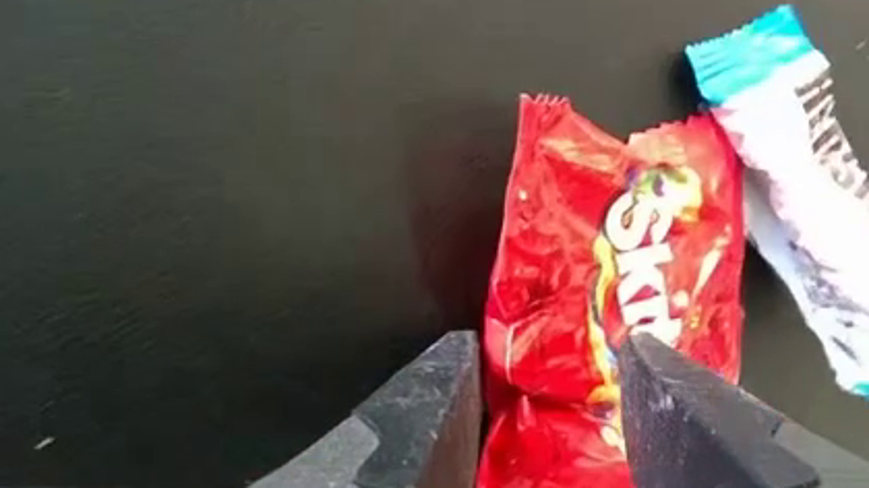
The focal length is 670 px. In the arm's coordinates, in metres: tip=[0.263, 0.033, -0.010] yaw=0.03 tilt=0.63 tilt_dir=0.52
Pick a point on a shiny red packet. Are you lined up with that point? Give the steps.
Shiny red packet: at (603, 338)
Spot straight below the gripper: (554, 366)
Offset right in the image ≈ 0.003 m
Offset up in the image ≈ 0.006 m
Image right, in the arm's axes = (cos(yaw), sin(yaw)) = (cos(0.03), sin(0.03)) = (1.000, 0.030)
Image up, in the arm's axes = (-sin(yaw), cos(yaw)) = (-0.030, 1.000)
Move = offset right × image right + offset up × image up = 0.003 × (1.000, 0.030) + 0.006 × (-0.030, 1.000) = (0.003, 0.006) m
Goal = tip + move = (0.263, 0.033) + (0.003, 0.006) = (0.266, 0.039) m
Length of the move = √(0.003² + 0.006²) = 0.007 m
Lined up (within 0.02 m)? 0.007 < 0.02, so yes
